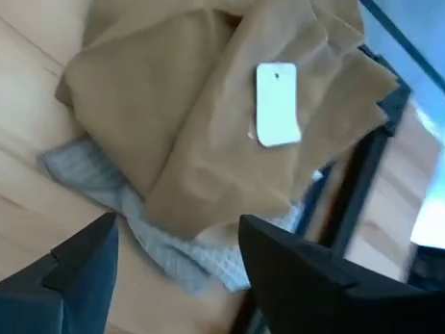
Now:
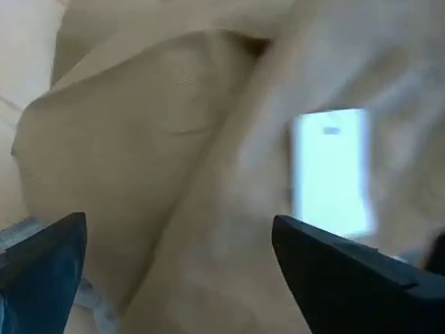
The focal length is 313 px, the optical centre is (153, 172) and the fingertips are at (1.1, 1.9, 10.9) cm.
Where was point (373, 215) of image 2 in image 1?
[301, 134]
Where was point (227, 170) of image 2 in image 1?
[216, 98]
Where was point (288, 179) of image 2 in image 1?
[251, 101]
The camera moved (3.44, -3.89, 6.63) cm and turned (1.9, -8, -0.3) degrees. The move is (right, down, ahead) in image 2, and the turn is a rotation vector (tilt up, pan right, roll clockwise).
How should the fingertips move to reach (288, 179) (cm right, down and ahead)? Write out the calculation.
Match in image 1: (251, 101)
Lens distortion: small
Without the rotation = (251, 101) rotated by (-1.9, 8, 0.3) degrees = (301, 109)
Shift in y = 109 - 179 = -70 px
Pixels from centre = 109 - 172 = -63 px
Depth = (focal length * move down - pixels from centre * move ahead) / shift = (313 * (-3.89) - (-63) * 6.63) / (-70) = (-1217.57 - (-417.69)) / (-70) = -799.88 / (-70) = 11.4 cm
Right of the camera = (x - centre x) * depth / focal length = (288 - 153) * 11.4 / 313 = 4.9 cm
Down from the camera = (y - centre y) * depth / focal length = (179 - 172) * 11.4 / 313 = 0.3 cm
From the fingertips = (right, down, depth) - fingertips = (4.9, 0.3, 11.4) - (1.1, 1.9, 10.9) = (3.8, -1.6, 0.5) cm
Is that point where the fingertips would close? maybe
